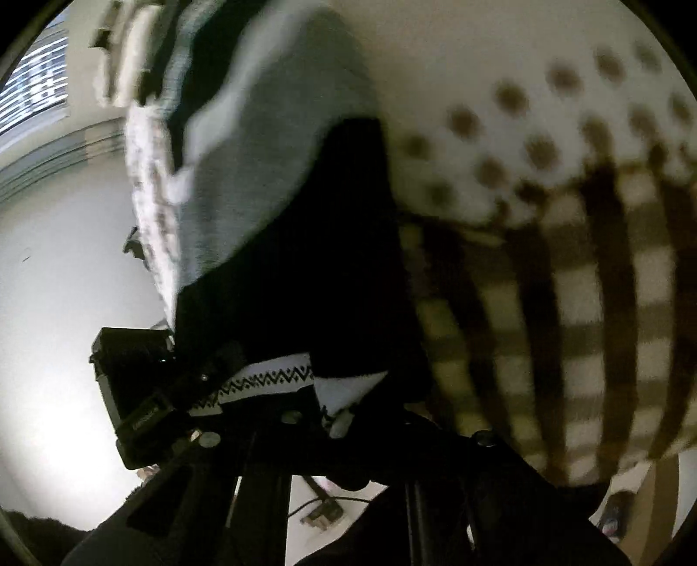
what is distance of the point at x=193, y=456 to the camera
Give it in metres. Roughly is fine.
Answer: approximately 0.06 m
how far between the point at x=246, y=468 and the point at x=193, y=456
Give it in metres. Roughly is fine.
Answer: approximately 0.02 m
which one is more distant the point at x=201, y=465 or the point at x=297, y=418
Answer: the point at x=297, y=418
In terms of depth, which comes first from the camera: the point at x=246, y=468 or the point at x=164, y=183?
Answer: the point at x=246, y=468
I want to know how far the point at x=197, y=453 is from the camera. Give it in metres. Roughly is fine.
Answer: approximately 0.06 m
What is the true 3D distance from the point at x=201, y=465 to the point at x=496, y=485 in metres? Roughly is fine.
Answer: approximately 0.09 m
Work out how far the point at x=297, y=418 is from the point at x=197, y=453. Give it in metres. Roughly is fine.
Answer: approximately 0.04 m
In this picture, how far from the camera is the point at x=496, y=485 in metres? Roughly is fine.
Answer: approximately 0.05 m
